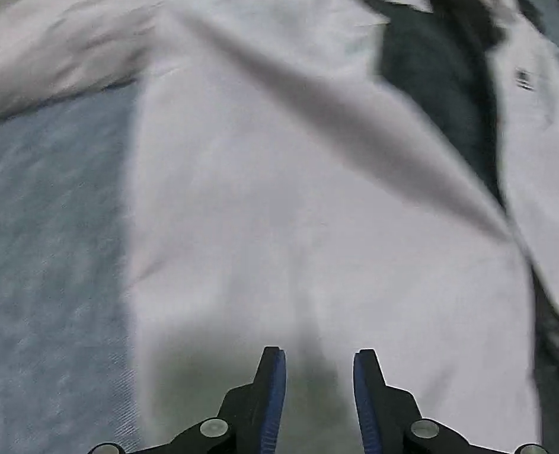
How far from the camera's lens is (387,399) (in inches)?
3.42

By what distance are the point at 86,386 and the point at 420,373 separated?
0.578 ft

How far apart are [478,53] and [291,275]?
0.34m

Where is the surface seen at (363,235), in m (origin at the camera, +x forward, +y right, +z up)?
(0.212, 0.049, -0.005)

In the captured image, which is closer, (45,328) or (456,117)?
(45,328)

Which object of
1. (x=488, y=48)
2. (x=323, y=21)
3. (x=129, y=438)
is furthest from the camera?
(x=488, y=48)

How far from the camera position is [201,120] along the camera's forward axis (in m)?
0.19

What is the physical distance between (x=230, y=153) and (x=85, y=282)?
10.4 cm

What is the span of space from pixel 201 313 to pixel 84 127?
137 mm

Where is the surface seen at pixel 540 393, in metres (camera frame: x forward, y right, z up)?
(0.191, 0.182, -0.114)

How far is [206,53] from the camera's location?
0.21 meters

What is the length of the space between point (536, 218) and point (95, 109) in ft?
1.14

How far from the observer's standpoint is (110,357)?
0.16m

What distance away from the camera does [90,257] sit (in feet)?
0.59

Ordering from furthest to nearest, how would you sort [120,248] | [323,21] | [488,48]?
[488,48] > [323,21] > [120,248]

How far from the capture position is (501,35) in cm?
33.1

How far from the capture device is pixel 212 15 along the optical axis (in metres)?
0.22

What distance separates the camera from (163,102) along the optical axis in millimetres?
191

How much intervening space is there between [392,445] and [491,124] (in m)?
0.32

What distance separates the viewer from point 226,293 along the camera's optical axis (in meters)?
0.18

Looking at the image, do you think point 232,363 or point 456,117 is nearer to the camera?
point 232,363

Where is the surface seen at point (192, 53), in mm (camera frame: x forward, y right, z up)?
(206, -55, 107)
